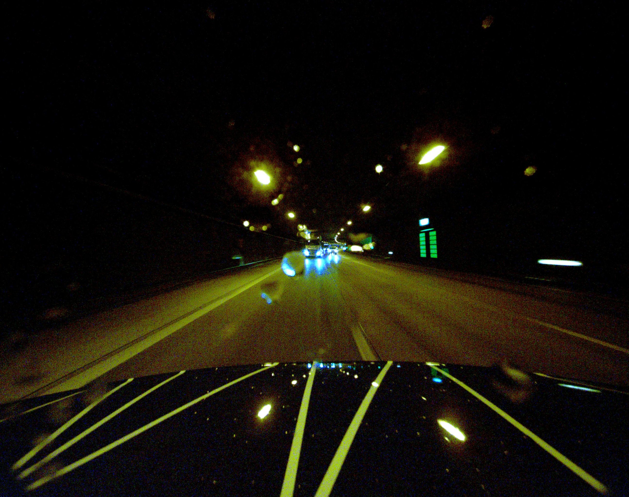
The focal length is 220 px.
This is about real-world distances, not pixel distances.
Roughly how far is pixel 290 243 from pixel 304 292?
138ft

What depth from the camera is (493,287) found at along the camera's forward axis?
330 inches

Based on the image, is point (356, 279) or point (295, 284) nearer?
point (295, 284)

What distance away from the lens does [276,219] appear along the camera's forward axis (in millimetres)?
23776

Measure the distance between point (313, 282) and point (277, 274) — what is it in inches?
161

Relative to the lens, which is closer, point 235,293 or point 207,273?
point 235,293

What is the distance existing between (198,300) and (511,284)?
11.9 m

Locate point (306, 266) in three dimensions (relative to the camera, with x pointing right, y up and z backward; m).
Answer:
(-0.85, -1.41, -19.75)

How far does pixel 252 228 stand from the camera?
23205mm

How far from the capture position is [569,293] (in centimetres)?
699

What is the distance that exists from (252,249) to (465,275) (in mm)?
18552

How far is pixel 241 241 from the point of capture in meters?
19.4

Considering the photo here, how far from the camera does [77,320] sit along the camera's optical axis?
5.25 m

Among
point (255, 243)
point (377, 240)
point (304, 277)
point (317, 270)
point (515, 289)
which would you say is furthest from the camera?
point (377, 240)

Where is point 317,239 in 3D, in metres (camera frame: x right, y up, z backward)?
(0.30, 1.87, -36.96)

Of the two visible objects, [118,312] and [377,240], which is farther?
[377,240]

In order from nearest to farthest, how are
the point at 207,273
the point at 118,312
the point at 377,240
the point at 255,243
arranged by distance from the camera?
the point at 118,312
the point at 207,273
the point at 255,243
the point at 377,240

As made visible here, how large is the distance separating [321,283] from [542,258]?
9292 millimetres

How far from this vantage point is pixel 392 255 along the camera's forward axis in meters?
27.9

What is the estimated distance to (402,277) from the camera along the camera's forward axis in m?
11.4

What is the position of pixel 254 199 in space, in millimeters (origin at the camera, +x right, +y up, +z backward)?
(-3913, 3251, -14047)

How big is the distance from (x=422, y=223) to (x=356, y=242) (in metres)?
39.6

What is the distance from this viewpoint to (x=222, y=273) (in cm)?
1465
